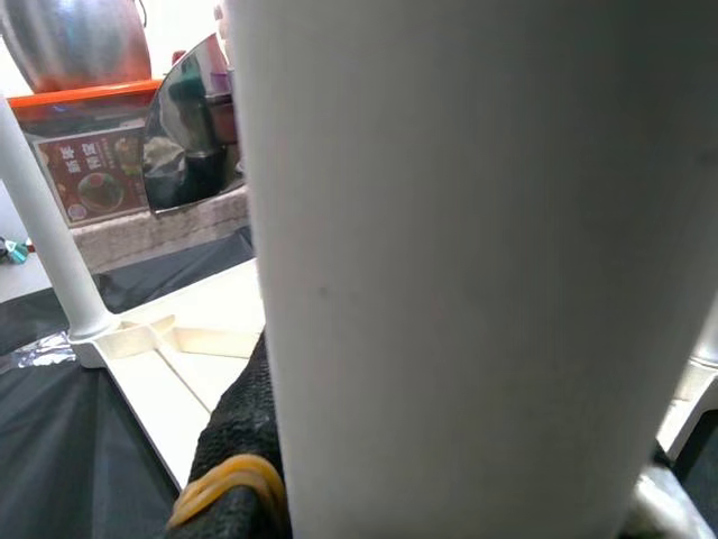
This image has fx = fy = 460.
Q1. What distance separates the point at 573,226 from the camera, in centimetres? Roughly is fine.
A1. 4 cm.

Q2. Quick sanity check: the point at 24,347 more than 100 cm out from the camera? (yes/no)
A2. No.

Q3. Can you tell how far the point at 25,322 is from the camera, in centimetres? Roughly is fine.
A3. 63 cm.

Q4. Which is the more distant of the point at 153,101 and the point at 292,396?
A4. The point at 153,101.

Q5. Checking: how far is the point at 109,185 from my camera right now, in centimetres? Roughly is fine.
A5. 107 cm.

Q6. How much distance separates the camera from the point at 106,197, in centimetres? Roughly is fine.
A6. 107 cm.

